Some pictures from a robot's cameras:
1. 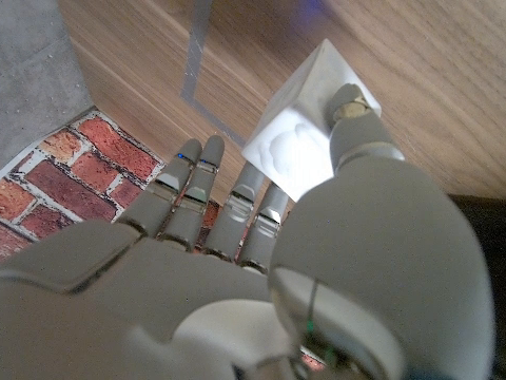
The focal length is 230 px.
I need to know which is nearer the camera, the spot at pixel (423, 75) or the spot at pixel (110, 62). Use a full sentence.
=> In the comparison between the spot at pixel (423, 75) and the spot at pixel (110, 62), the closer to the camera is the spot at pixel (423, 75).
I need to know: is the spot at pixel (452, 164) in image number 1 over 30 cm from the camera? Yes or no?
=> no
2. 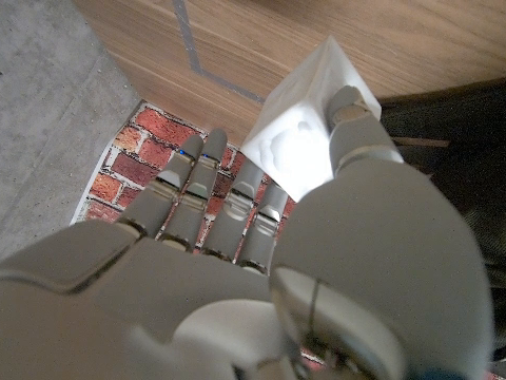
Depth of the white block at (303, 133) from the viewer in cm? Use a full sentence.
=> Along the camera's viewing axis, the white block at (303, 133) is 12 cm out.
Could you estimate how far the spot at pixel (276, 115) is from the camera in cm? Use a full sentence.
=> The spot at pixel (276, 115) is at a depth of 12 cm.
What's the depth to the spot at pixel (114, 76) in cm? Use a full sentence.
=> In this image, the depth of the spot at pixel (114, 76) is roughly 53 cm.
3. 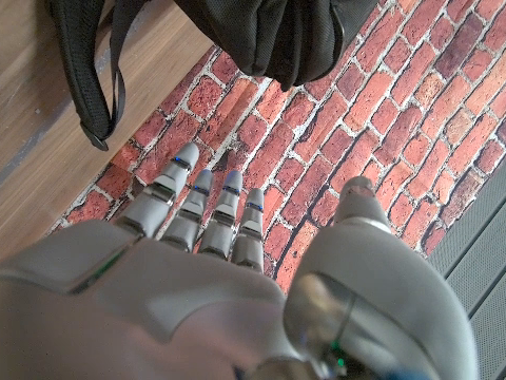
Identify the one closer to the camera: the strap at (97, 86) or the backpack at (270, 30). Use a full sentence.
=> Checking the strap at (97, 86) against the backpack at (270, 30), the one with less depth is the backpack.
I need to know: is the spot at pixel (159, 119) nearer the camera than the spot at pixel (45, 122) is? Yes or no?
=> no
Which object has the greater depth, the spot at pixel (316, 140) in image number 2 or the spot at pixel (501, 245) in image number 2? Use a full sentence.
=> Measured from the camera, the farther of the spot at pixel (316, 140) in image number 2 and the spot at pixel (501, 245) in image number 2 is the spot at pixel (501, 245) in image number 2.
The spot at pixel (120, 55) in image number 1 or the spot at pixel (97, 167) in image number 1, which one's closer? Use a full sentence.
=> In the depth comparison of the spot at pixel (97, 167) in image number 1 and the spot at pixel (120, 55) in image number 1, the closer one is the spot at pixel (120, 55) in image number 1.
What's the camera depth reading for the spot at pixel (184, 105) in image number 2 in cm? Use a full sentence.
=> The camera's distance to the spot at pixel (184, 105) in image number 2 comes out to 55 cm.
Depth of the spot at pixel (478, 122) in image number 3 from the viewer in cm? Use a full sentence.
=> From where the picture was taken, the spot at pixel (478, 122) in image number 3 is about 73 cm away.
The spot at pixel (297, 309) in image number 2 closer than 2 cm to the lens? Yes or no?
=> no
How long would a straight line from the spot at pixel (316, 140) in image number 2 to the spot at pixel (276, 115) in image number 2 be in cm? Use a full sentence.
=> The spot at pixel (316, 140) in image number 2 and the spot at pixel (276, 115) in image number 2 sit about 2 cm from each other.
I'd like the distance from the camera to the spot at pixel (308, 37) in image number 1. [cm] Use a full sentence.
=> From the lens, the spot at pixel (308, 37) in image number 1 is about 21 cm away.
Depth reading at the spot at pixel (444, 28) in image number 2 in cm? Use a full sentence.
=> Relative to the camera, the spot at pixel (444, 28) in image number 2 sits at a depth of 19 cm.
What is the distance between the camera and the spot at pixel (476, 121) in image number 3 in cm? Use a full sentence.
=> From where the picture was taken, the spot at pixel (476, 121) in image number 3 is about 73 cm away.
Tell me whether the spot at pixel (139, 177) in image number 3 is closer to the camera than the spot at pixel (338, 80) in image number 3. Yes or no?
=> yes
